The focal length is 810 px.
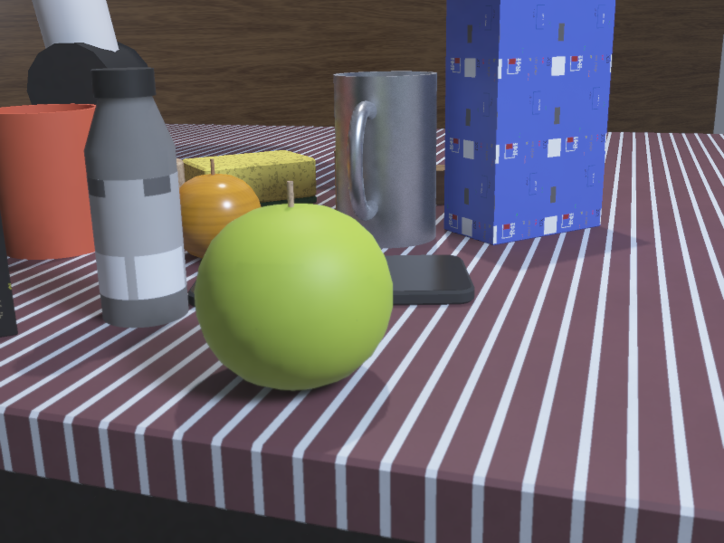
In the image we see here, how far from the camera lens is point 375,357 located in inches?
14.58

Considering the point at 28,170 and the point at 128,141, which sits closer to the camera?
the point at 128,141

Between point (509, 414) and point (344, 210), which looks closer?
point (509, 414)

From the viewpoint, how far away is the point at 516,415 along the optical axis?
312 millimetres

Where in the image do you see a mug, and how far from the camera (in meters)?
[45,181], 0.531 meters

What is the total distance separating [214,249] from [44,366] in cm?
11.1

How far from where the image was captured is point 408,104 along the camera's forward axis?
0.532 meters

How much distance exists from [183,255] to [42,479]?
5.073 ft

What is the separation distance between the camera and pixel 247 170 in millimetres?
670

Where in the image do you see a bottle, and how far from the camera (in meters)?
[134,203], 0.396 meters

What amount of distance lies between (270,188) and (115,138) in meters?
0.297

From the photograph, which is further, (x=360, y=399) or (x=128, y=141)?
(x=128, y=141)

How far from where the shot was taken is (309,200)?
705 millimetres

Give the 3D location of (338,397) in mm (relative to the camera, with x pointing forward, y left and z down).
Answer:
(331, 9, 51)

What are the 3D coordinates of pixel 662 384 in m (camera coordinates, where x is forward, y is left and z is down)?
(0.338, -0.125, 0.047)

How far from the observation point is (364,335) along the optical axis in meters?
0.315

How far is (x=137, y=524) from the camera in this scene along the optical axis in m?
1.602

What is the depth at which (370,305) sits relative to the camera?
31.3 cm

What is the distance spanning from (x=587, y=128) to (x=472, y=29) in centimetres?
11.2
